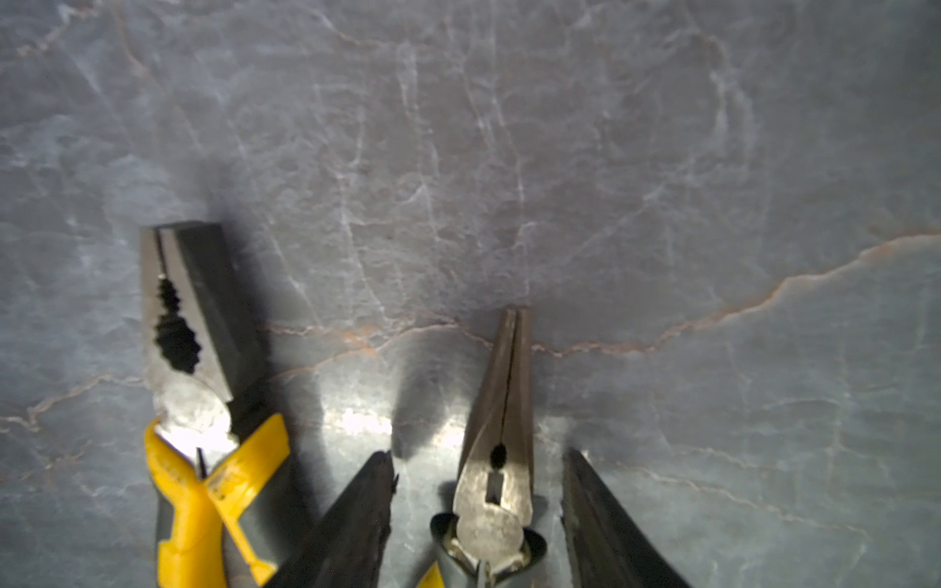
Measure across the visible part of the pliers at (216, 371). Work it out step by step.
Real size ~ 8.4 cm
Opposite edges: (203, 222), (232, 539)
Size in pixels = sqrt((232 - 203)**2 + (539 - 222)**2) = 318 px
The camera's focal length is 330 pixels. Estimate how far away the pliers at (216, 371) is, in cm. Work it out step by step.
Depth = focal length * real size / size in pixels = 330 * 8.4 / 318 = 8.7 cm
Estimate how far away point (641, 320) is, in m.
0.083
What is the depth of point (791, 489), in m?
0.091
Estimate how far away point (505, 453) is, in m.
0.083
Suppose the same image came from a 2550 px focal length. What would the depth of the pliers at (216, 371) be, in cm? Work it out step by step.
Depth = focal length * real size / size in pixels = 2550 * 8.4 / 318 = 67.4 cm
